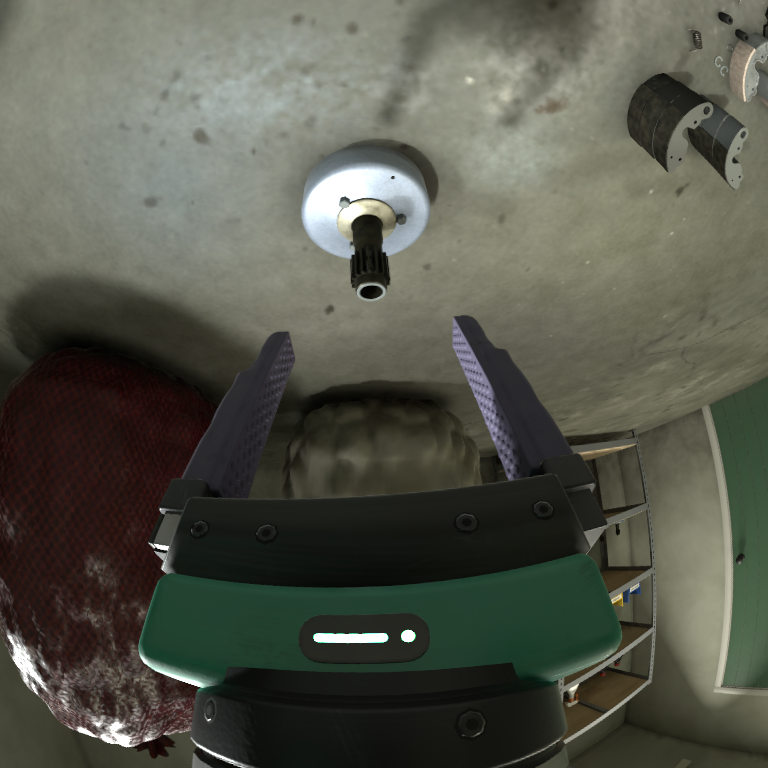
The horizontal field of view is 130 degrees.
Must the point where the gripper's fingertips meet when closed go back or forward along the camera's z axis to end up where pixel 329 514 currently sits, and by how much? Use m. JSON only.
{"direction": "back", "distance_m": 0.107}

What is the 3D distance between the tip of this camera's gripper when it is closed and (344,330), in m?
0.35

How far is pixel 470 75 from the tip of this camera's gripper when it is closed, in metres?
0.21

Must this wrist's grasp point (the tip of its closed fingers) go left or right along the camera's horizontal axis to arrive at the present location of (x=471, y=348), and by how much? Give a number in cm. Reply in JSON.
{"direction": "right", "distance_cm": 4.1}

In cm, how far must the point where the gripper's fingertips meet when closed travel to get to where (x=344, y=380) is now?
52.1

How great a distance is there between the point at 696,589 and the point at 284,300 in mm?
2784

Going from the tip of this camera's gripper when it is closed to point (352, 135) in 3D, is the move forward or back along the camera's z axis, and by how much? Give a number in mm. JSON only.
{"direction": "forward", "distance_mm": 53}

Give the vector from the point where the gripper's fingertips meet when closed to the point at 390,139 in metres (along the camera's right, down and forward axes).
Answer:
(0.011, -0.176, 0.059)

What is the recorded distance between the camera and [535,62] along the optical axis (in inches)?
5.91

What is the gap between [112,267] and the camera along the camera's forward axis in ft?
0.99

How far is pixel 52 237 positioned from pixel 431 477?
0.74 metres

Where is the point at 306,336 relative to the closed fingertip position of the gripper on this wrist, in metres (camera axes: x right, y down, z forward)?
(-0.114, -0.050, 0.344)

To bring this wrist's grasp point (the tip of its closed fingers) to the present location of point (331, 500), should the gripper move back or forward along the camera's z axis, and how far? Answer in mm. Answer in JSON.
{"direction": "back", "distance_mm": 104}

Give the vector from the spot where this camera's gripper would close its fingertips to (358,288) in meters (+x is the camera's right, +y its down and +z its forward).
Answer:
(-0.012, -0.044, 0.064)

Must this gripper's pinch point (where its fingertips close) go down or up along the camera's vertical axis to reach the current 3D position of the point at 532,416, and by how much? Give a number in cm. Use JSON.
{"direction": "down", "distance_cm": 3.3}

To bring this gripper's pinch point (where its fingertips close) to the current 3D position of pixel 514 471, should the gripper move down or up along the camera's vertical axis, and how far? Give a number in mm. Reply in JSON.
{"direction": "down", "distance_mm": 48}

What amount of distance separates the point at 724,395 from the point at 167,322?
250.9 cm

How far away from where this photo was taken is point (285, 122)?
0.20 meters

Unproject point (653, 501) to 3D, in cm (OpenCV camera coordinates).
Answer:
(194.8, 84.9, 179.1)

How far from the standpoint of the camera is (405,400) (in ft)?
2.54
